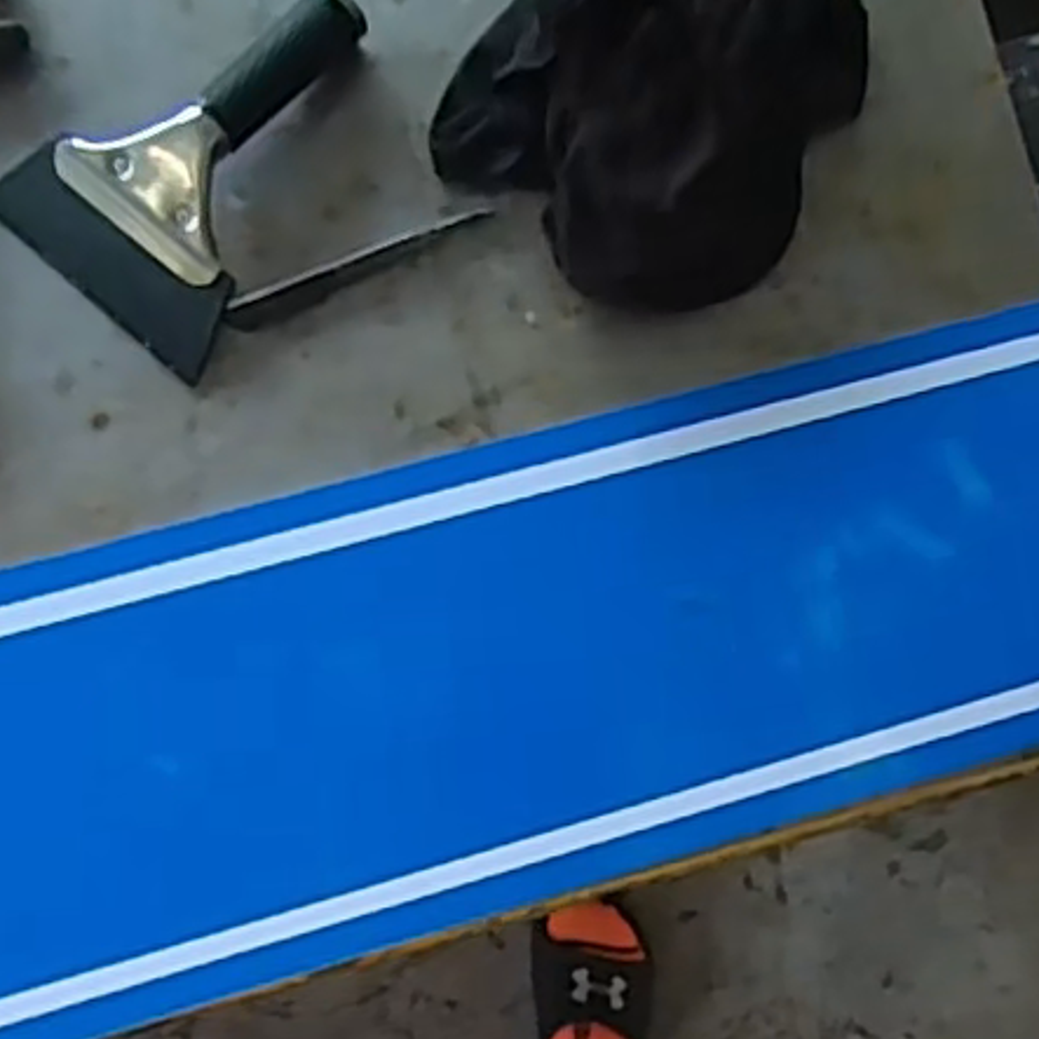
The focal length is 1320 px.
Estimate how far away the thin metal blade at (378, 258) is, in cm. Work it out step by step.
Opposite edges: (227, 312), (494, 210)
Real span ≈ 13.2 cm
Span in the image = √((494 - 227)² + (312 - 210)²) = 286 px
Distance = focal length · real span / span in the image = 1320 · 13.2 / 286 = 60.9 cm
